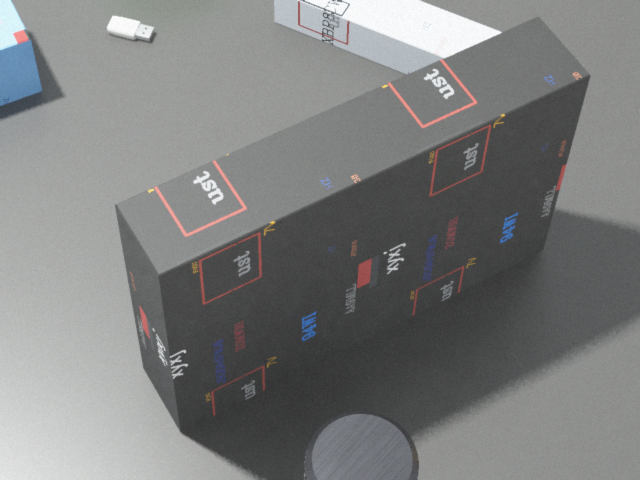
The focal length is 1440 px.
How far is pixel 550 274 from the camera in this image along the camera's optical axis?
3.434 feet

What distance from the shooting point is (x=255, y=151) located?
2.803ft

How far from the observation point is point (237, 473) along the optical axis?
0.96 meters

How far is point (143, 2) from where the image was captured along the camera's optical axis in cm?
118.5

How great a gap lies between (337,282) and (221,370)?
9.5cm

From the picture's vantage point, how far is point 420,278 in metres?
0.98

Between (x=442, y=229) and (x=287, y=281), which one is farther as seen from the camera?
(x=442, y=229)

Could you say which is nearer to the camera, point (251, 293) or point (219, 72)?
point (251, 293)

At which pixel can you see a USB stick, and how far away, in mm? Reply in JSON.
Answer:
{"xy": [129, 29], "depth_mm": 1157}

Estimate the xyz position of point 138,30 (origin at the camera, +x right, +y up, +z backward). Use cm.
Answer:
(-14.6, 16.8, -116.0)

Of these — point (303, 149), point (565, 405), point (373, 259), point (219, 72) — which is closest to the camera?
point (303, 149)

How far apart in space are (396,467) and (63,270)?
0.33 meters

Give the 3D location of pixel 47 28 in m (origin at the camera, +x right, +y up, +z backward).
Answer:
(-0.220, 0.171, -1.168)

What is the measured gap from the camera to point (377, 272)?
0.94 m

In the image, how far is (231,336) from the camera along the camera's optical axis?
905 millimetres

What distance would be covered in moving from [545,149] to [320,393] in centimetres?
22.6

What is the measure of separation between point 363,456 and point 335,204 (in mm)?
147

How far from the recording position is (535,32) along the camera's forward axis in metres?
0.91
